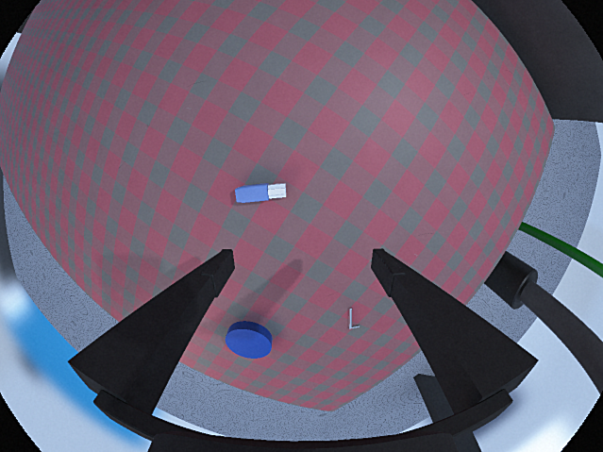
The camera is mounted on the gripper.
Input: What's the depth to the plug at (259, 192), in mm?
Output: Looks like 179 mm.
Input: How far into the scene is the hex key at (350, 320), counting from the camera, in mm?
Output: The depth is 238 mm.
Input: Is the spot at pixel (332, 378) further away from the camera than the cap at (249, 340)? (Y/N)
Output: Y
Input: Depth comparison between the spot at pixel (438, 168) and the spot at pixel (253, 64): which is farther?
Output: The spot at pixel (438, 168), it's more distant.
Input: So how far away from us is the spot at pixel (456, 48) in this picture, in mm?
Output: Roughly 138 mm.
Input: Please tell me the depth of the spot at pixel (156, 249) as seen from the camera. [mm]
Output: About 207 mm.
